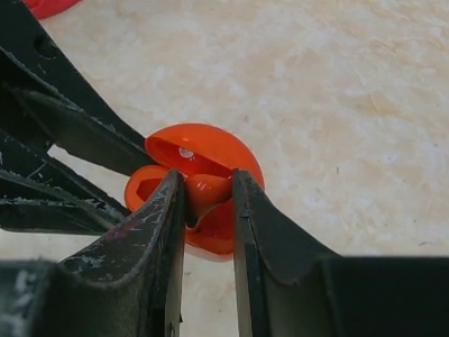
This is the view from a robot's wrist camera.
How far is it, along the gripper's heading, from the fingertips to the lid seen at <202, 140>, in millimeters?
About 12 millimeters.

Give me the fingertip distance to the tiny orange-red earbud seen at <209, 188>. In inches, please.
0.2 inches.

